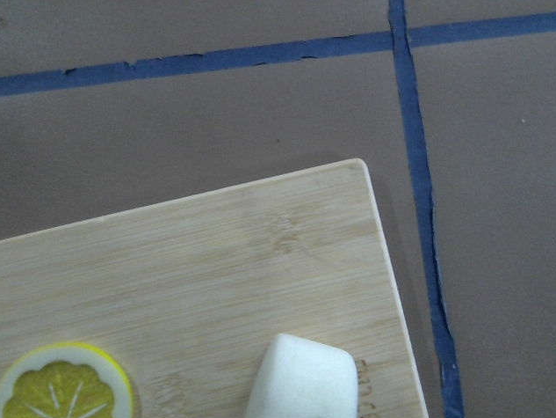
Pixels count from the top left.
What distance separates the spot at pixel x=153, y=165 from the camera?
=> Looks like 7.6 inches.
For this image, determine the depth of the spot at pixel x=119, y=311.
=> I'd say 6.8 inches.
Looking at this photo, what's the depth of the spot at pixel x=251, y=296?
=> 6.8 inches.
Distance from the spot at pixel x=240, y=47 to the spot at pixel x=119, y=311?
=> I get 5.3 inches.
